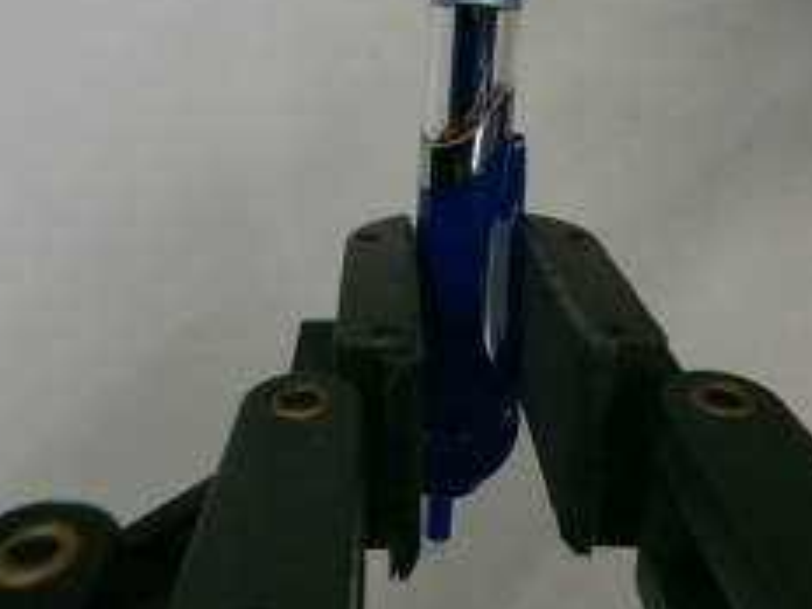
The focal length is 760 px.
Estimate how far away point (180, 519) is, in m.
0.066
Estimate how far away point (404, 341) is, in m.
0.071
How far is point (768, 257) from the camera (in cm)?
18.9
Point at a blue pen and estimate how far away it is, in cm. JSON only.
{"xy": [470, 173], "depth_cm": 8.4}
